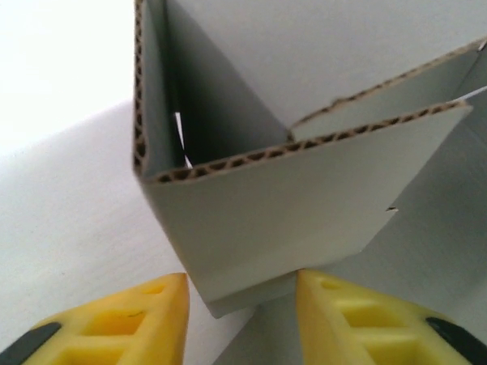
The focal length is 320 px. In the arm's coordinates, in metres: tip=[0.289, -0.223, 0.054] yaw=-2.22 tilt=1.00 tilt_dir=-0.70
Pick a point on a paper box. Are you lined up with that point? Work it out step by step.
Paper box: pixel (315, 103)
Spot straight below the gripper: (228, 306)
Error right in the image: about 0.008 m
Error up in the image: about 0.020 m
Image right, in the arm's axes = (cos(yaw), sin(yaw)) = (cos(-2.22), sin(-2.22)) = (-0.605, -0.797)
Image up, in the arm's axes = (-sin(yaw), cos(yaw)) = (0.797, -0.605)
Move = error right * image right + error up * image up = 0.008 * (-0.605, -0.797) + 0.020 * (0.797, -0.605) = (0.011, -0.018) m
Target = tip + move = (0.289, -0.223) + (0.011, -0.018) = (0.300, -0.241) m
Length of the move = sqrt(0.011^2 + (-0.018)^2) = 0.021 m
Lined up (within 0.02 m)? 0.021 >= 0.02, so no
